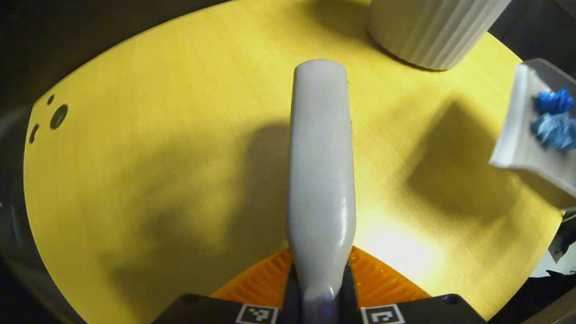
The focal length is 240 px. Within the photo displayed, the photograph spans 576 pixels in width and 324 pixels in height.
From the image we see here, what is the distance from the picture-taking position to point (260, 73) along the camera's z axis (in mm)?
252

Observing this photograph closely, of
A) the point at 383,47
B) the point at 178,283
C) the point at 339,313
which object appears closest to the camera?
the point at 339,313

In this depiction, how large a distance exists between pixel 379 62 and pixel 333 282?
27.8 cm

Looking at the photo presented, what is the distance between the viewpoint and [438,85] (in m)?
0.24

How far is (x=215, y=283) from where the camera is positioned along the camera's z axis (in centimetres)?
17.0

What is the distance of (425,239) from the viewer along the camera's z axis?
0.18 metres

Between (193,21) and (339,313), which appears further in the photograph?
(193,21)

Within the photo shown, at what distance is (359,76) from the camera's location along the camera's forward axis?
0.25 meters

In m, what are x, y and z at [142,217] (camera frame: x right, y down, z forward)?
(-0.142, 0.064, 0.192)

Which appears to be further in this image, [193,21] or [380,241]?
[193,21]

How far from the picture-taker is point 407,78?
9.63 inches

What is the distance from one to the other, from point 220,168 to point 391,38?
0.856ft

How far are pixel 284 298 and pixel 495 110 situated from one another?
349 mm

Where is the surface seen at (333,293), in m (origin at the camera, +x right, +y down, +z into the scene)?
(0.018, 0.068, 0.090)

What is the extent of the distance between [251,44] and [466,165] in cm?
31.4

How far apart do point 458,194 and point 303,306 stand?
0.20 m

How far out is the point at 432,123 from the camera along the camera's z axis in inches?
8.72

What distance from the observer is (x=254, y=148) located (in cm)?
21.6

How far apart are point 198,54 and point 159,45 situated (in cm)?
9.2

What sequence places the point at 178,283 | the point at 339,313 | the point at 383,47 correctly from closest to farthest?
the point at 339,313 < the point at 178,283 < the point at 383,47

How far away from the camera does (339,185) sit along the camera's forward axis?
0.338 feet

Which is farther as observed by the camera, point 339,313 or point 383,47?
point 383,47

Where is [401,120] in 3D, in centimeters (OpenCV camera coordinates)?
(12.0, -4.9, 22.4)
